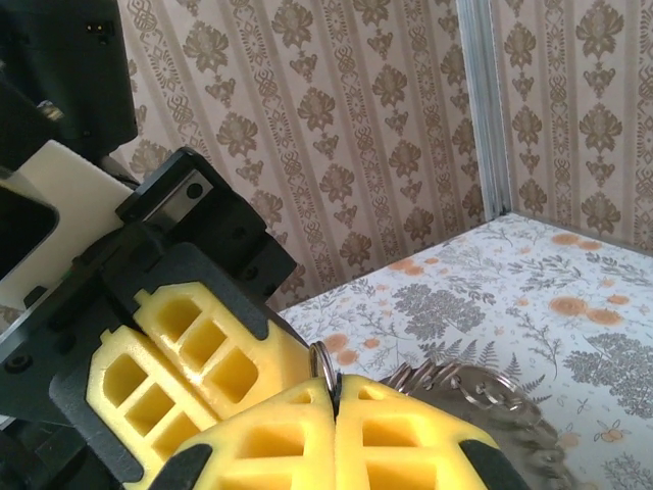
range to the point at (271, 183):
697 mm
the point at (431, 112) camera range:
750 mm
Euclidean distance the point at (610, 107) to the point at (192, 92):
617 mm
